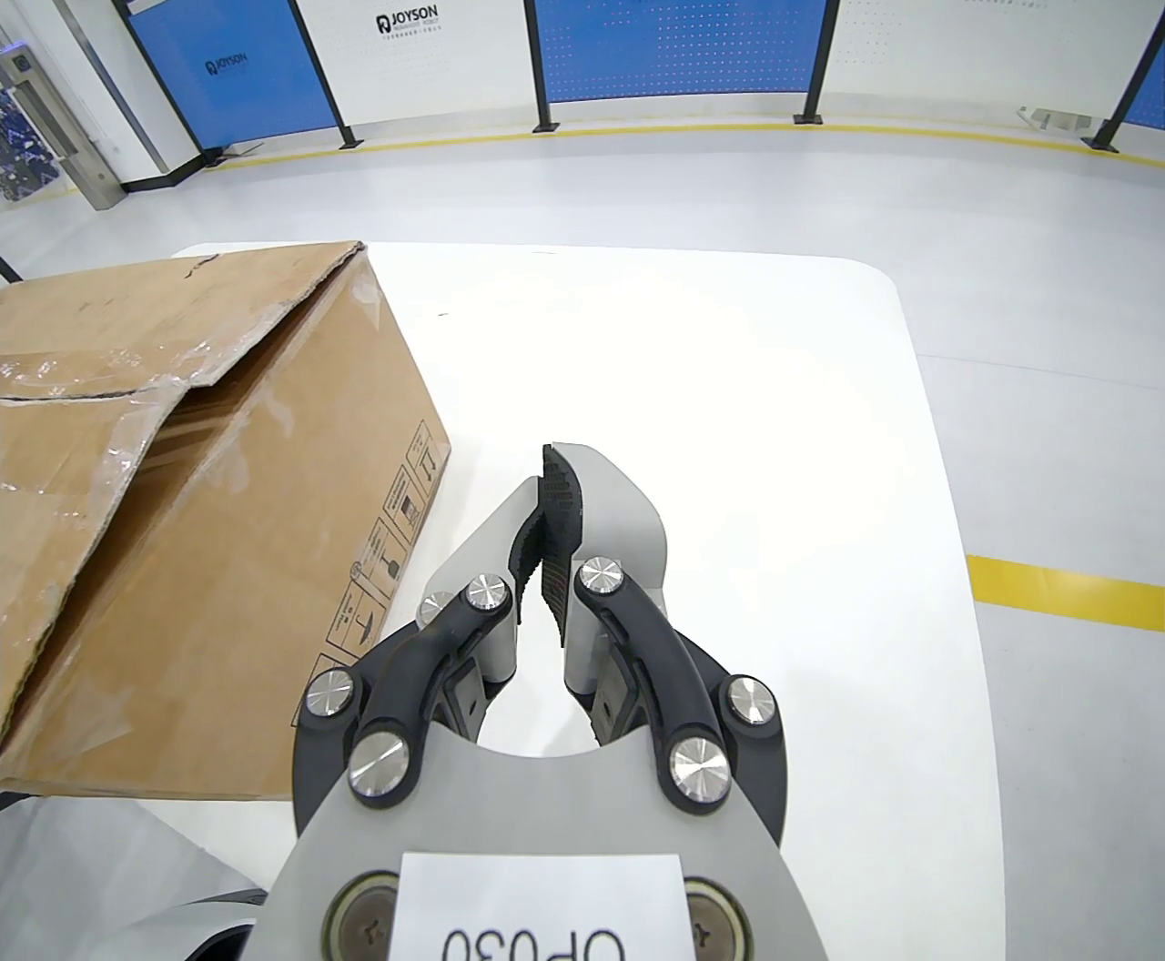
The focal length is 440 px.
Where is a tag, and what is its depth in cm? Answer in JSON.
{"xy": [459, 905], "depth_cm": 4.7}
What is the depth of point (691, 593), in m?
0.25
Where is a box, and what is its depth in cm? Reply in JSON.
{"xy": [224, 445], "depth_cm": 15.3}
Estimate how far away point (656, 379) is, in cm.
36.0
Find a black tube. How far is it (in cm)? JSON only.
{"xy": [806, 115], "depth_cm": 203.5}
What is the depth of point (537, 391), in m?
0.37
